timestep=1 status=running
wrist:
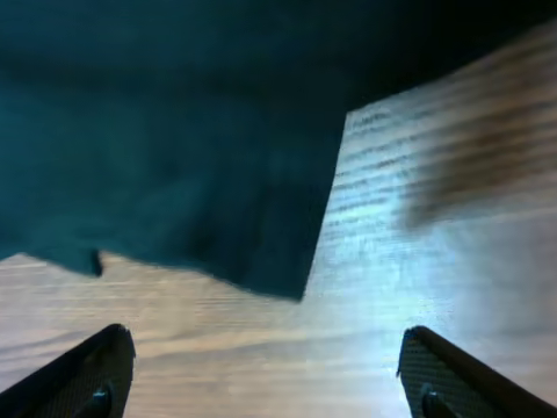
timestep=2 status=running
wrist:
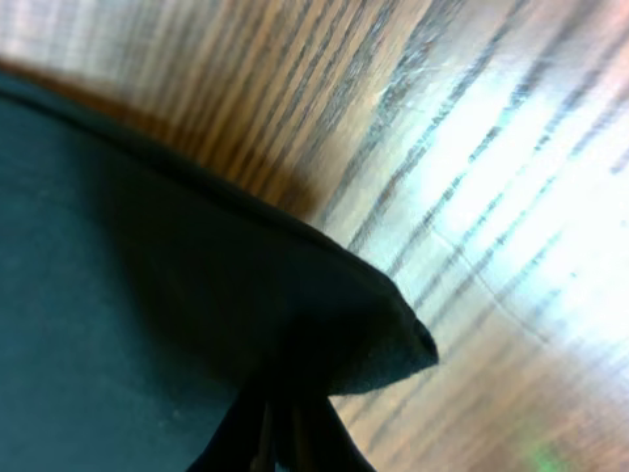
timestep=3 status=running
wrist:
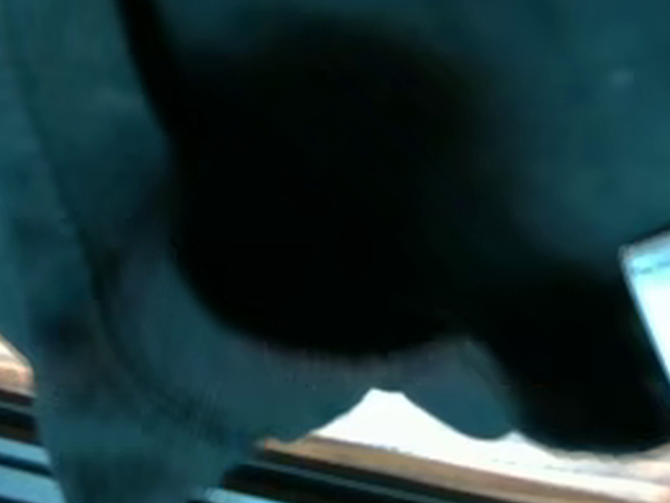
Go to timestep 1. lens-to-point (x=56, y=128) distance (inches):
5
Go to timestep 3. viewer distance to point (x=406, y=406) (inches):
10
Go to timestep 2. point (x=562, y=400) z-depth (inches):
5
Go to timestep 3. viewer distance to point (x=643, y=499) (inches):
9
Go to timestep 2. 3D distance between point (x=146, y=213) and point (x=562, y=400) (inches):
5
